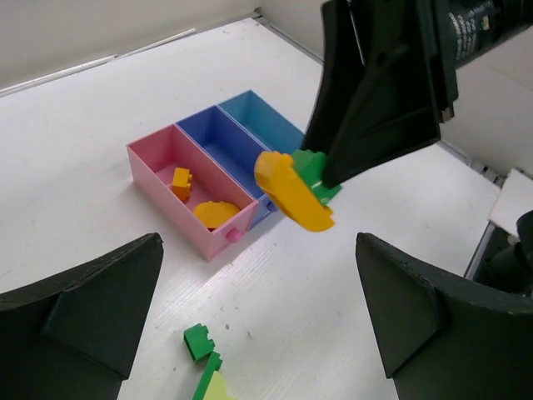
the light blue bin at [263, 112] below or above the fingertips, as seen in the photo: above
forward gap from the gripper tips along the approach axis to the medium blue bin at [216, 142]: 331 mm
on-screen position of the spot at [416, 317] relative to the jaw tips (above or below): below
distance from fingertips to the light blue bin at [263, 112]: 412 mm
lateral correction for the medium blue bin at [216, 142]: 79 mm to the left
